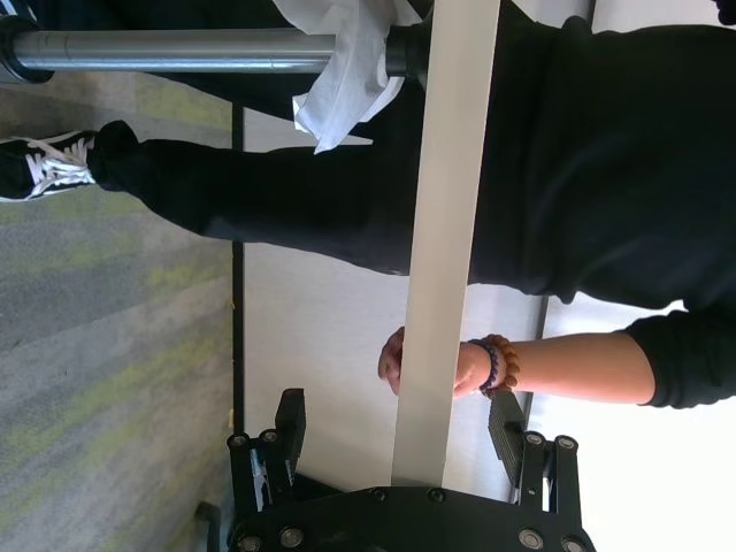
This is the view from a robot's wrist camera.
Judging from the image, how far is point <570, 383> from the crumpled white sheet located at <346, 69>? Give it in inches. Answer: 17.0 in
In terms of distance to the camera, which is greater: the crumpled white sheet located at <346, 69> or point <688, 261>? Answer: point <688, 261>
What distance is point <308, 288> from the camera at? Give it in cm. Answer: 147.6 cm
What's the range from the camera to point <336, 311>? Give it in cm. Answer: 146.1 cm
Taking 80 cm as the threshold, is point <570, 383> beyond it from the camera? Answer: nope
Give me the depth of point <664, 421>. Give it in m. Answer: 1.252 m
